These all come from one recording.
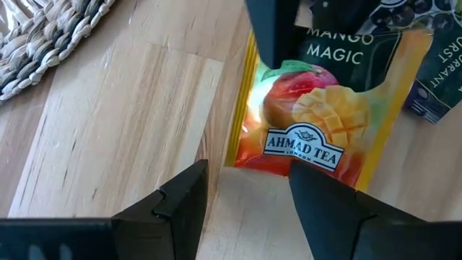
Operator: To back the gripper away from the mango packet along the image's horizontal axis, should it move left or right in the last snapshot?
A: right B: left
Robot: B
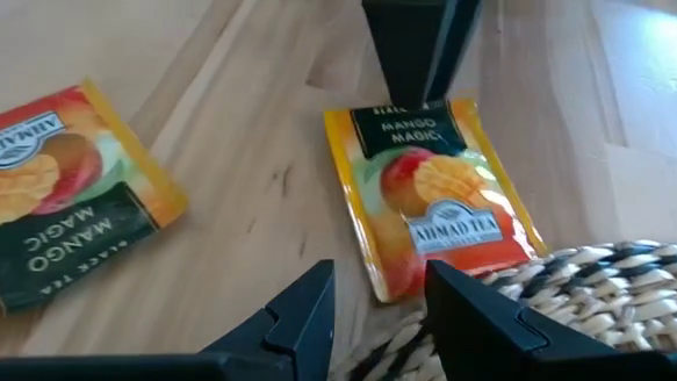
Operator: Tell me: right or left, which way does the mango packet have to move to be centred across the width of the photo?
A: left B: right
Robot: B
